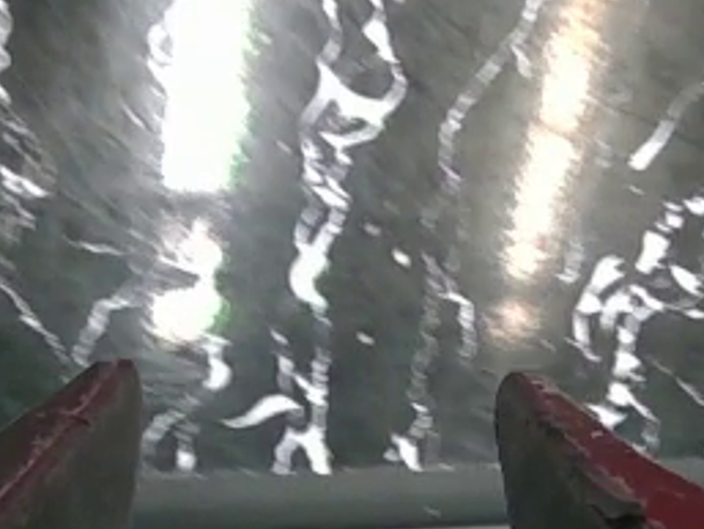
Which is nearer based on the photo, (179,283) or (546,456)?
(546,456)

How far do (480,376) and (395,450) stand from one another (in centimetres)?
4.0

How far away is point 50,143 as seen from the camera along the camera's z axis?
29.5cm

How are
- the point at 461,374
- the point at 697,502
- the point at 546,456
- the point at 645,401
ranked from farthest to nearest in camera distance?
the point at 645,401, the point at 461,374, the point at 546,456, the point at 697,502

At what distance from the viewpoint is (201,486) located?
35.9cm

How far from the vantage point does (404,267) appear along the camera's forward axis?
34.7 cm

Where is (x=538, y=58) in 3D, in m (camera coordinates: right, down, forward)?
(0.057, -0.063, 0.330)

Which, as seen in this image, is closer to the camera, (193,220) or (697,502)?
(697,502)

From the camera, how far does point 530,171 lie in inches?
13.62

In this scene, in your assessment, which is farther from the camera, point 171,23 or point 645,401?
point 645,401

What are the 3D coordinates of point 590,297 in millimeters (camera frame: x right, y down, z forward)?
(83, 11, 375)

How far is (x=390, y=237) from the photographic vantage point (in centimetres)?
34.1

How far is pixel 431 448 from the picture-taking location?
381 mm

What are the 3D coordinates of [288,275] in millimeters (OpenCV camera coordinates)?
(-20, 3, 335)

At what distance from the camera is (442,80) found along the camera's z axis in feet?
1.06

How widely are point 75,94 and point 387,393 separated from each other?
0.15m

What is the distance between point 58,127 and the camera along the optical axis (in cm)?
29.4

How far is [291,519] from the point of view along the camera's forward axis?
379 mm

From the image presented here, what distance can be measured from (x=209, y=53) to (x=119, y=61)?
2.5cm

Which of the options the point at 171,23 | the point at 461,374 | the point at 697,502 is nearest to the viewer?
the point at 697,502

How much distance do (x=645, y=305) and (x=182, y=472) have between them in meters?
0.17

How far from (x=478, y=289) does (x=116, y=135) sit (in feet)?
0.43
